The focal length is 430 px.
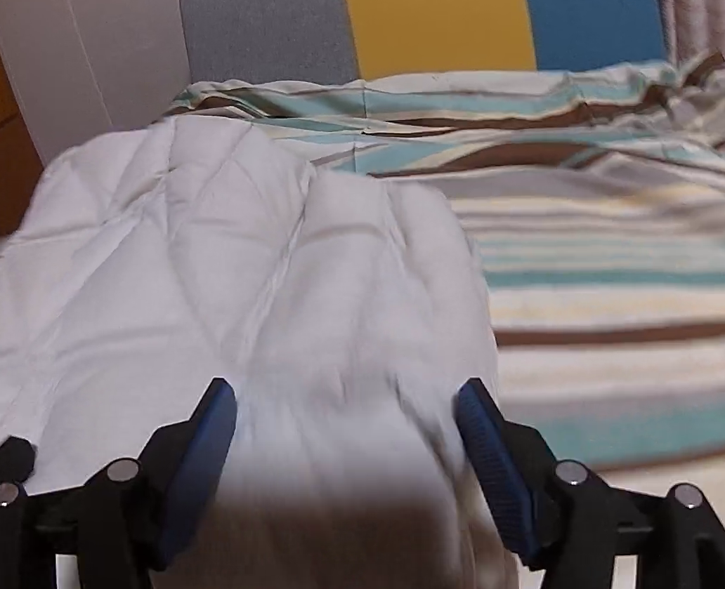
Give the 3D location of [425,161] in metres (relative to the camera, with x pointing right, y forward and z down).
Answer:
(0.066, 0.435, -0.138)

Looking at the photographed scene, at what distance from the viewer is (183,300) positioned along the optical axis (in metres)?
0.156

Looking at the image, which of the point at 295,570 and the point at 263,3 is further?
the point at 263,3

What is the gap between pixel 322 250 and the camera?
16.8 centimetres

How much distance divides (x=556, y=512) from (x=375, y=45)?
0.916 m

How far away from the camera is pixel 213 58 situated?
2.722 feet

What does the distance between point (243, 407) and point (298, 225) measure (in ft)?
0.302

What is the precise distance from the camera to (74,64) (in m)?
1.104

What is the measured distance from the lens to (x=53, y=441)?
0.119 meters

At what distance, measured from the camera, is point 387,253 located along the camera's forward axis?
0.167 metres

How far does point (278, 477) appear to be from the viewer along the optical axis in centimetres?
10.6

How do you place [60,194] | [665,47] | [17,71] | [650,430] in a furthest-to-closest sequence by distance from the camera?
[17,71]
[665,47]
[60,194]
[650,430]

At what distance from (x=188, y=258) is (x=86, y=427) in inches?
3.13

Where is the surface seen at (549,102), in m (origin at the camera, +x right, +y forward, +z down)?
(0.380, 0.757, -0.382)

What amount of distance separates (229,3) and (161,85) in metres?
0.533

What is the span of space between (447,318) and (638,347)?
15.6 cm

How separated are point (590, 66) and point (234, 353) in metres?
0.991

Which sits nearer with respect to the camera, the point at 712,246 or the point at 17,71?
the point at 712,246

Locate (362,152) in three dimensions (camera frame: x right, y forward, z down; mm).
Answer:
(1, 491, -166)

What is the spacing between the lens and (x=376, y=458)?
0.106 m

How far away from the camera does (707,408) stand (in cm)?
17.5

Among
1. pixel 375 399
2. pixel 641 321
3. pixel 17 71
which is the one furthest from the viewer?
pixel 17 71
